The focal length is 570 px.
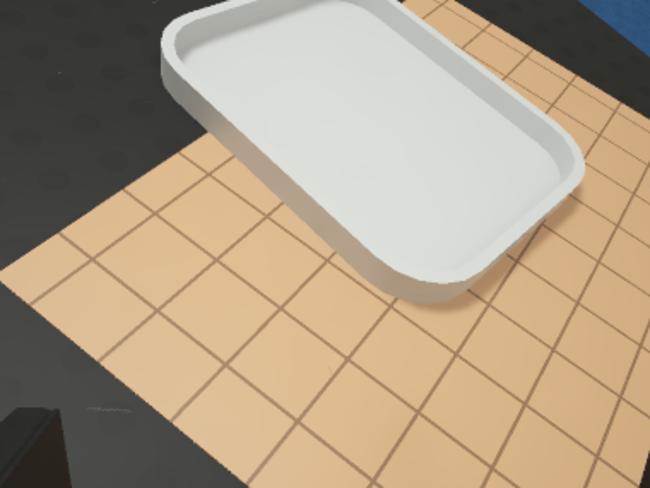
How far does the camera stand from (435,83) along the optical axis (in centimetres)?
30.1

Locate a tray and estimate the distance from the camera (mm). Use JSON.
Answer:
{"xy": [372, 130], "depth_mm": 266}

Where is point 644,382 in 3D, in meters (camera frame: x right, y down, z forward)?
(0.123, 0.054, 0.218)

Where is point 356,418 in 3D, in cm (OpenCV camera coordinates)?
(1.0, 5.6, 18.1)

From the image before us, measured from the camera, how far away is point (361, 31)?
0.313 metres

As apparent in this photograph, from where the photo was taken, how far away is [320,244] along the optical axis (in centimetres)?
22.2

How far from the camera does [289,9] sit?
30.9 centimetres

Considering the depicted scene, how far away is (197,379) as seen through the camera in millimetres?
176

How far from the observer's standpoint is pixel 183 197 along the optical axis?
22.0 centimetres

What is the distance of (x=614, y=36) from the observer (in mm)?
390

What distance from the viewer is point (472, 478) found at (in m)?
0.177
